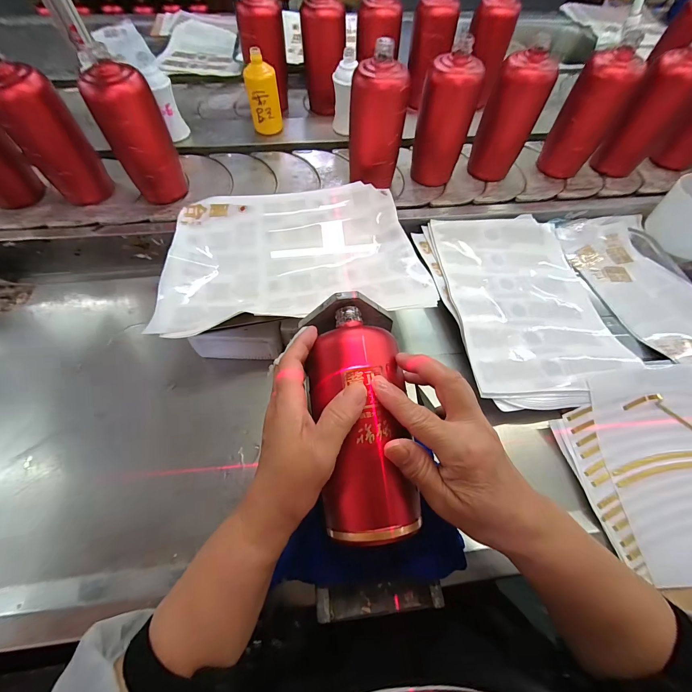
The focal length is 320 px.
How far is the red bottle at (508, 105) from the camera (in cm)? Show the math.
Endpoints: (541, 45), (480, 180)
True size: about 24.6 cm
Size in pixels = sqrt((541 - 480)^2 + (180 - 45)^2) = 148 px
Depth = focal length * true size / size in pixels = 320 * 24.6 / 148 = 53.2 cm
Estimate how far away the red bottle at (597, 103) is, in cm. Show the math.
Endpoints: (629, 45), (547, 176)
True size: about 26.4 cm
Size in pixels = sqrt((629 - 547)^2 + (176 - 45)^2) = 155 px
Depth = focal length * true size / size in pixels = 320 * 26.4 / 155 = 54.5 cm
